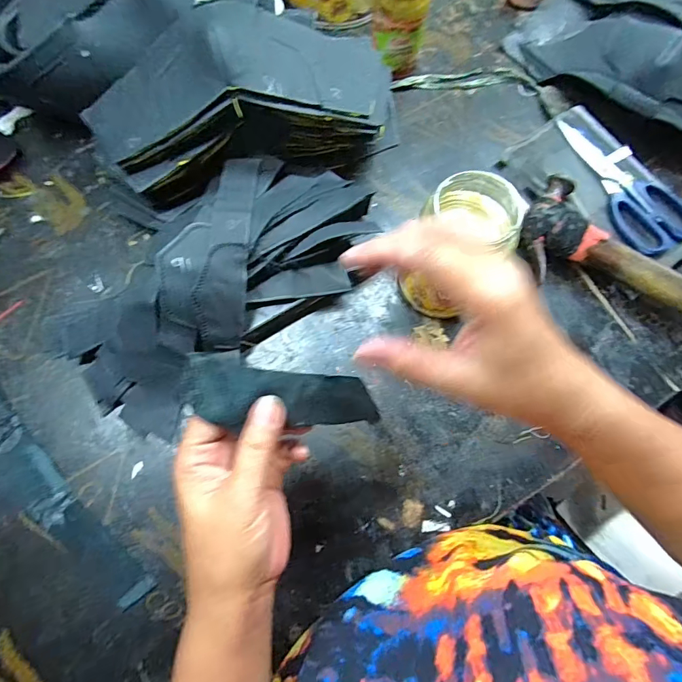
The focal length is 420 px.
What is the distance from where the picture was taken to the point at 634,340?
1.357 feet

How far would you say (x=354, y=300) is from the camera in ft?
1.388

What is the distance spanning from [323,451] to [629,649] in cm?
24.4

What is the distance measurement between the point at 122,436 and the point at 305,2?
1.754 ft

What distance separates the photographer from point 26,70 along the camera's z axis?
1.306 ft

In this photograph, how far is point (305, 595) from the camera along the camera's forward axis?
1.139 feet

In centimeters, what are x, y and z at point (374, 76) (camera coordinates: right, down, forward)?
(3.4, -26.1, 40.9)

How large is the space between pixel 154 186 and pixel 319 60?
19.2 centimetres

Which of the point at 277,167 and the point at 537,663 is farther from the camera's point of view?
the point at 277,167

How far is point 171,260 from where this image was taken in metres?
0.350

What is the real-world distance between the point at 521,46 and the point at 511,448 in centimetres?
49.8

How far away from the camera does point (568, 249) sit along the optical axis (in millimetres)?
413

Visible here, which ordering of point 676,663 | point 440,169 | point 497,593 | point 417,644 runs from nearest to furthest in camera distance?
point 676,663
point 497,593
point 417,644
point 440,169

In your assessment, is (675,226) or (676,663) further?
(675,226)

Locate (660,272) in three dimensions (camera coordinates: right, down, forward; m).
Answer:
(0.308, -0.066, 0.396)

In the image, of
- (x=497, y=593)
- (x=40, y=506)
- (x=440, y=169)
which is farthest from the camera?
(x=440, y=169)

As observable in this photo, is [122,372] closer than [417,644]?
No

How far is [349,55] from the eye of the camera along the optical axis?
0.404 metres

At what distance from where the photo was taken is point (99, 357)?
38.5 cm

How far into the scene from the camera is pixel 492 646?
8.20 inches

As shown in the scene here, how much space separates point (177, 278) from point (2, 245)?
235 millimetres

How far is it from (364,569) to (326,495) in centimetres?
6.5

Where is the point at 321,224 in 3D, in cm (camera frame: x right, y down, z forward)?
(-1.7, -10.9, 38.9)
